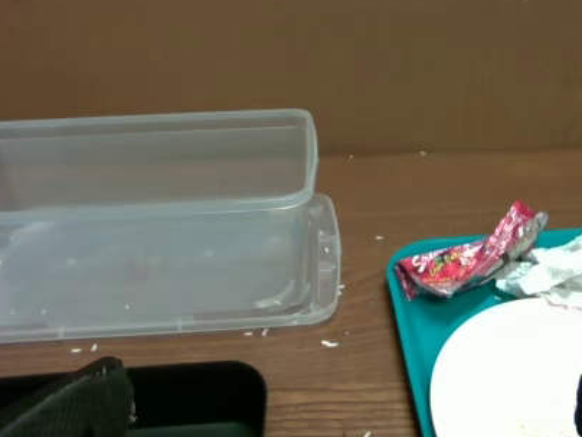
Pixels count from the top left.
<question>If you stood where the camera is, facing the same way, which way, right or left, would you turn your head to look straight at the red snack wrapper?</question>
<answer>right</answer>
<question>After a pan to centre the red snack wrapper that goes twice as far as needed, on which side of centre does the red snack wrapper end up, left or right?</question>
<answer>left</answer>
